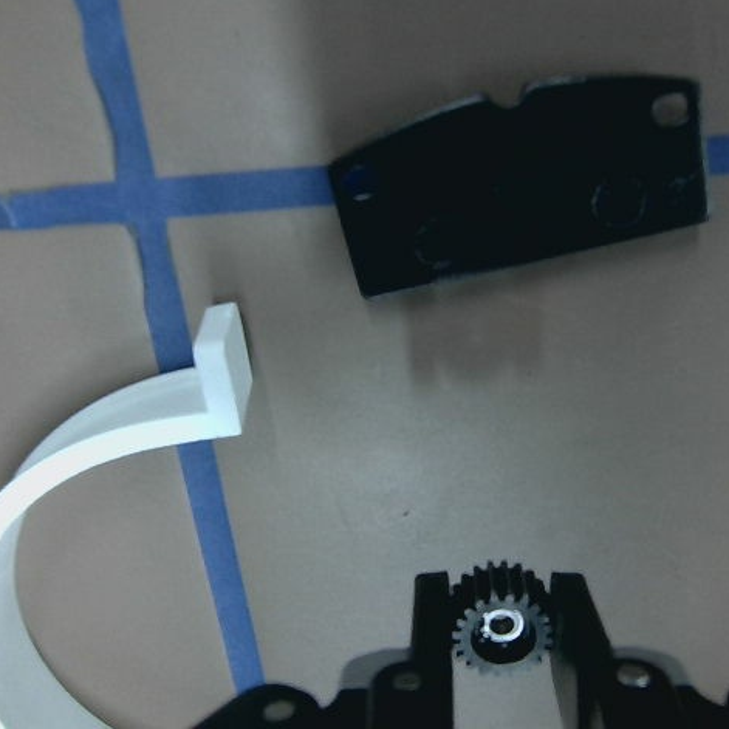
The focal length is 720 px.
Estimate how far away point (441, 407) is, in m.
0.202
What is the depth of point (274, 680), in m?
0.236
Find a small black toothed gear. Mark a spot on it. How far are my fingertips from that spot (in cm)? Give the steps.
Where the fingertips would meet: at (499, 617), depth: about 16.0 cm
Small black toothed gear: at (503, 632), depth: about 15.6 cm
Ahead = object depth - fingertip depth = 15.6 - 16.0 = -0.4 cm
Right of the fingertips: about 0.1 cm
Down from the fingertips: about 0.2 cm
Total distance = sqrt(ahead^2 + right^2 + down^2) = sqrt((-0.4)^2 + 0.1^2 + 0.2^2) = 0.5 cm
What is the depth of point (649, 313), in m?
0.196
